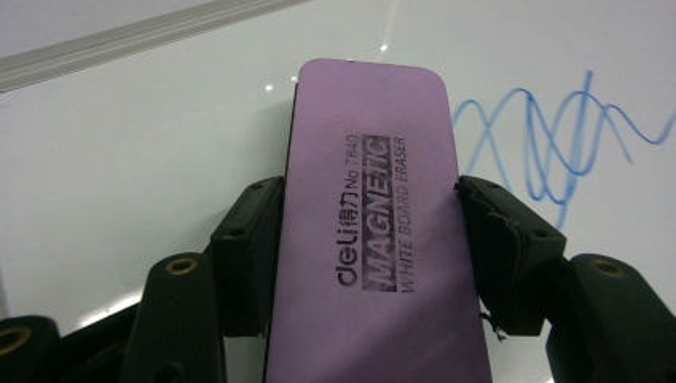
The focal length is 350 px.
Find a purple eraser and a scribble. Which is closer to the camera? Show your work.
Purple eraser: at (377, 323), depth ~ 7.4 cm
Scribble: at (542, 152), depth ~ 14.6 cm
Depths: 7.4 < 14.6
Answer: purple eraser
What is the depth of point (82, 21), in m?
0.167
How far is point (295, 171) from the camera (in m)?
0.089
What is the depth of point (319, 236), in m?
0.082
